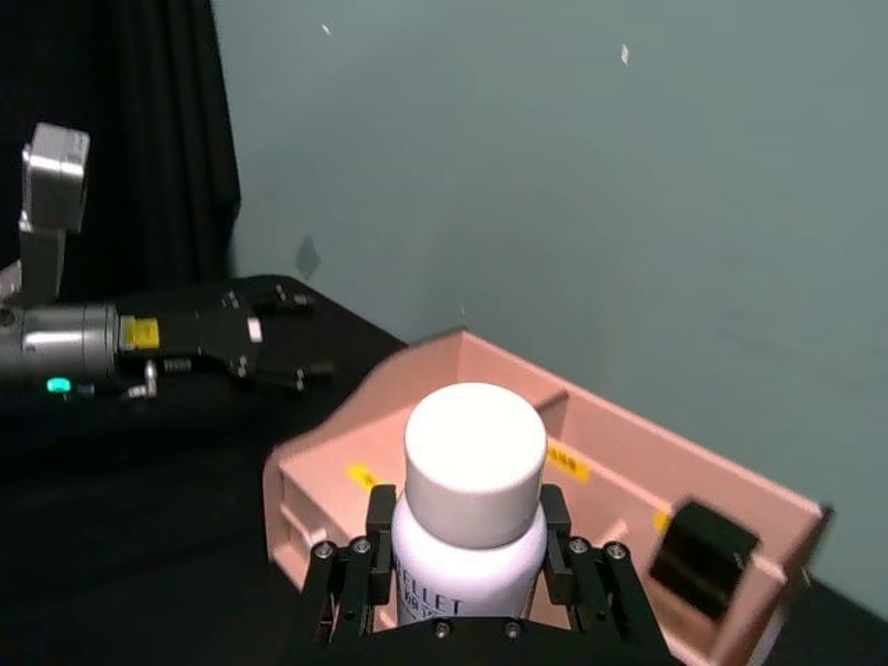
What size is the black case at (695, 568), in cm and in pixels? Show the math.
True size ≈ 4.5 cm
Opposite edges: (681, 598), (722, 515)
Size in pixels = √((722 − 681)² + (598 − 515)²) = 93 px
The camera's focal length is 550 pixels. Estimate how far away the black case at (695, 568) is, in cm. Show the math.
Depth = focal length × true size ÷ size in pixels = 550 × 4.5 ÷ 93 = 26.6 cm
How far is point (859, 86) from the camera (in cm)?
34.9
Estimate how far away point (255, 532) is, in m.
0.413
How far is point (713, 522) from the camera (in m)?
0.260
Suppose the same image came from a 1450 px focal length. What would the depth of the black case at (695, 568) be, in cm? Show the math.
Depth = focal length × true size ÷ size in pixels = 1450 × 4.5 ÷ 93 = 70.2 cm
